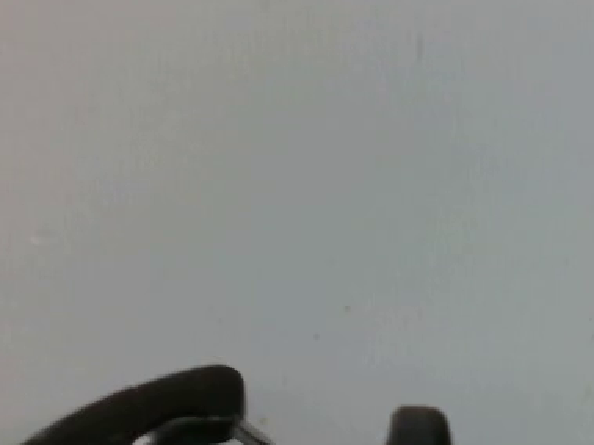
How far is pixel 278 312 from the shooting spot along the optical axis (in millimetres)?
362

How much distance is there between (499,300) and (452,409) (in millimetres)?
58

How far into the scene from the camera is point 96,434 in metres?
0.238

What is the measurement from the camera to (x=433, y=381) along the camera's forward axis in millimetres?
396

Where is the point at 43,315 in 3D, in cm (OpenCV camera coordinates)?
(-8.9, 3.3, 34.1)

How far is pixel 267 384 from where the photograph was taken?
377 millimetres

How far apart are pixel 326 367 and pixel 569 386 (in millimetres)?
117

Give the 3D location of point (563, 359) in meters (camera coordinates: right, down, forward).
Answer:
(0.117, 0.060, 0.407)

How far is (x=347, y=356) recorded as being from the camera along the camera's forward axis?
1.244 feet

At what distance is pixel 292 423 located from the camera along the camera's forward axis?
15.35 inches

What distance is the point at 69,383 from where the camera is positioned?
0.358 meters

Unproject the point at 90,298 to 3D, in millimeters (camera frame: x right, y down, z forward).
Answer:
(-73, 27, 342)

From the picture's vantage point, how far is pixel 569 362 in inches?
16.09

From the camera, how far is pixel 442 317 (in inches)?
14.98

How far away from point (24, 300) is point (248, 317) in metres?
0.079
